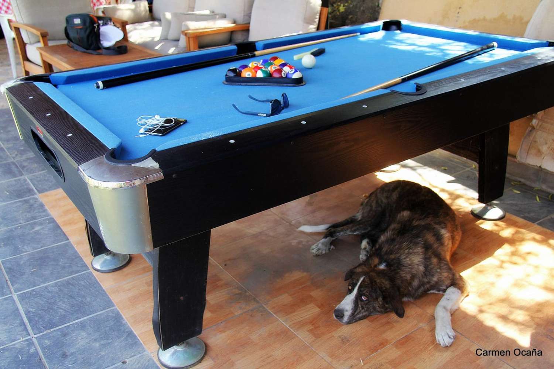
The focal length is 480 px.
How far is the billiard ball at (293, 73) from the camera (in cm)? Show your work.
Edges: (283, 70), (301, 72)
Actual size across the view ≈ 8.5 cm
Apparent size = √((301 − 283)² + (72 − 70)²) = 18 px
Distance = focal length × actual size ÷ apparent size = 480 × 8.5 ÷ 18 = 226.7 cm
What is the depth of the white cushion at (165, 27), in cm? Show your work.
Edges: (166, 12), (164, 39)
Actual size across the view ≈ 29.7 cm
Apparent size = √((166 − 164)² + (39 − 12)²) = 27 px
Distance = focal length × actual size ÷ apparent size = 480 × 29.7 ÷ 27 = 528.0 cm
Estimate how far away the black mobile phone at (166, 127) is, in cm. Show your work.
Edges: (145, 131), (187, 121)
Actual size across the view ≈ 15.6 cm
Apparent size = √((187 − 145)² + (131 − 121)²) = 43 px
Distance = focal length × actual size ÷ apparent size = 480 × 15.6 ÷ 43 = 174.1 cm
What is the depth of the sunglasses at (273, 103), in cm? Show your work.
Edges: (232, 107), (289, 103)
Actual size across the view ≈ 22.4 cm
Apparent size = √((289 − 232)² + (107 − 103)²) = 57 px
Distance = focal length × actual size ÷ apparent size = 480 × 22.4 ÷ 57 = 188.6 cm
